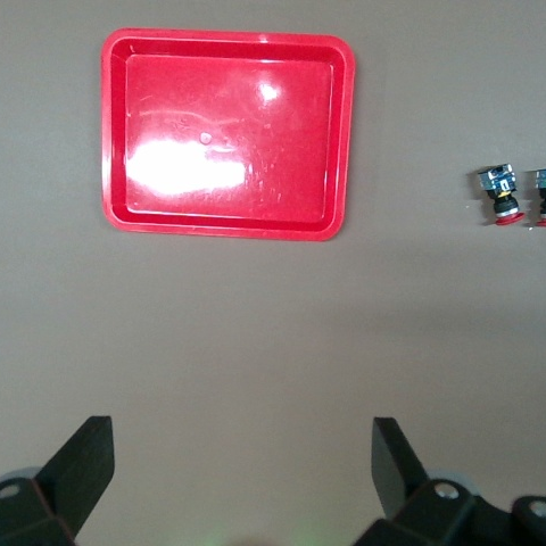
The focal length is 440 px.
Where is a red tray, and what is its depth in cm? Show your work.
Pixel: (228, 124)
Endpoints: (103, 128), (348, 139)
Size in pixels = sqrt((348 - 103)^2 + (139 - 128)^2) = 245 px
Real size: about 32.9 cm
Distance = focal length * real size / size in pixels = 440 * 32.9 / 245 = 59.1 cm
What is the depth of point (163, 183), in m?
0.627
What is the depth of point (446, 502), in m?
0.100
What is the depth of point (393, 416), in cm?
67.0
